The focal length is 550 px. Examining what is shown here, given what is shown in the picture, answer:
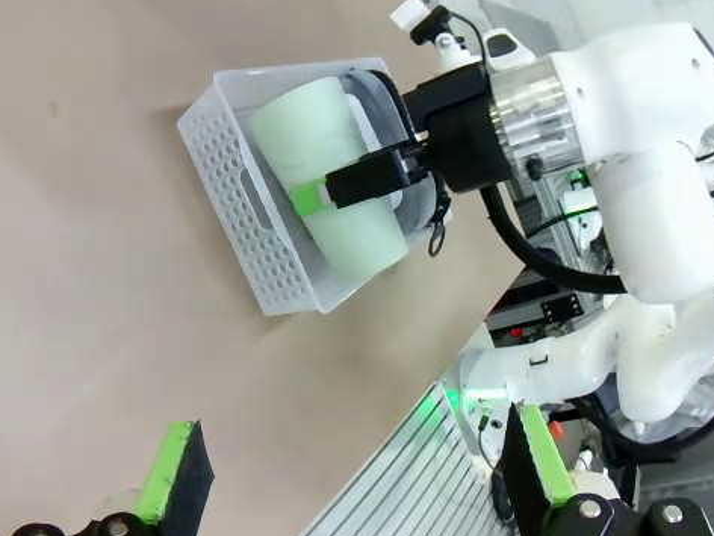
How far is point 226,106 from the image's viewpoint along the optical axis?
410 millimetres

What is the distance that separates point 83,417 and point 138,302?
9.8cm

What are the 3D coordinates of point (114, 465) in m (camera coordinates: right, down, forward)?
(-0.168, 0.140, 0.341)

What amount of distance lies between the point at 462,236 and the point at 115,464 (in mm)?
611

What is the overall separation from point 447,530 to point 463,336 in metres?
0.372

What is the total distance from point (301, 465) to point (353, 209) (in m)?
0.235

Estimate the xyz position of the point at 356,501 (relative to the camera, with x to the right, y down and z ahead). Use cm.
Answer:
(0.3, 32.5, 71.9)

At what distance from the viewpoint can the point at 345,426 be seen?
1.744 feet

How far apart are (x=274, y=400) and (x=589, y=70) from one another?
36.8cm

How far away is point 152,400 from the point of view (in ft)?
1.241

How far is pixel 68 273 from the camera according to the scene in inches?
13.80

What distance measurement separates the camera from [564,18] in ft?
8.078

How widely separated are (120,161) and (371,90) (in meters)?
0.286

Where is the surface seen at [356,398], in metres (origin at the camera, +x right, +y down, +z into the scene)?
(0.000, 0.135, 0.555)

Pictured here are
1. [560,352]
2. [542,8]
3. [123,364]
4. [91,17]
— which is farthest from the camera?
[542,8]

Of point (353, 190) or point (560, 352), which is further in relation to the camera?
point (560, 352)

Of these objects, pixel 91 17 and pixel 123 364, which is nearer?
pixel 123 364

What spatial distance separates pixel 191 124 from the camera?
0.447 m

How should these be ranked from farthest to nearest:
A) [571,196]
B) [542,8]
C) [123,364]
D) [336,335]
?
[542,8], [571,196], [336,335], [123,364]

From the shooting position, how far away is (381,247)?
0.449 m

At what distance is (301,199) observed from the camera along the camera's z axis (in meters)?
0.426

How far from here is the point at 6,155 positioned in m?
0.328

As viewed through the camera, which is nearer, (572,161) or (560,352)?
(572,161)
